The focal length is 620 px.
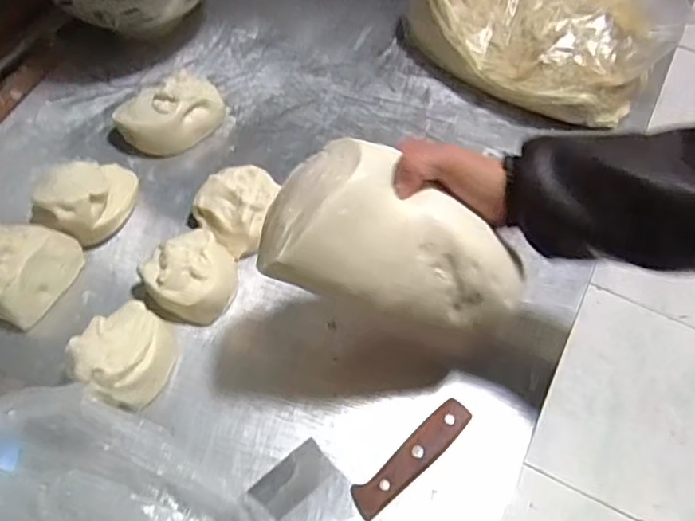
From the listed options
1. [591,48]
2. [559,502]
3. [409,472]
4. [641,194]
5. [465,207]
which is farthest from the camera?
[559,502]

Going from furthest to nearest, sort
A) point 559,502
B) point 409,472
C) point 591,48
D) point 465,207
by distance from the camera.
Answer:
point 559,502 > point 591,48 > point 409,472 > point 465,207

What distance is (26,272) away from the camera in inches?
22.85

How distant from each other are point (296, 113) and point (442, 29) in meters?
0.204

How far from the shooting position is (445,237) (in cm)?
44.8

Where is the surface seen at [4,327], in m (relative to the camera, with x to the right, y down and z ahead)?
(-0.328, 0.064, 0.598)

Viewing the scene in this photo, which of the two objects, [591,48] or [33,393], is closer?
[33,393]

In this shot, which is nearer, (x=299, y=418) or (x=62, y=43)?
(x=299, y=418)

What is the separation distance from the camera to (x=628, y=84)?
2.428ft

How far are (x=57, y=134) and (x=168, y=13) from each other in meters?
0.189

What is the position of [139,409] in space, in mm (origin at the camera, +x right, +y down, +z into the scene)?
(-186, 133, 557)

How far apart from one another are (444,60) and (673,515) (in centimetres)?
105.8

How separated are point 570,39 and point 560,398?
887 millimetres

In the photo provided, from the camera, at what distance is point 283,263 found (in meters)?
0.434

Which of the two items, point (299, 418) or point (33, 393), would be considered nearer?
point (33, 393)

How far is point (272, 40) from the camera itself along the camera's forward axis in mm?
813

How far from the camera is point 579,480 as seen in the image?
1.287m

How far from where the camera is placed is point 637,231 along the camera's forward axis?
42.6 cm

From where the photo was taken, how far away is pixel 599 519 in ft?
4.098

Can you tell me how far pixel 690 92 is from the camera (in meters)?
2.022

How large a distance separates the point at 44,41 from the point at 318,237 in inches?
21.60

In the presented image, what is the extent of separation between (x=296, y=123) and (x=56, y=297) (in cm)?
32.7

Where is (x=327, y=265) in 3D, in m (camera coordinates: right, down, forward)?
(-0.014, 0.004, 0.436)
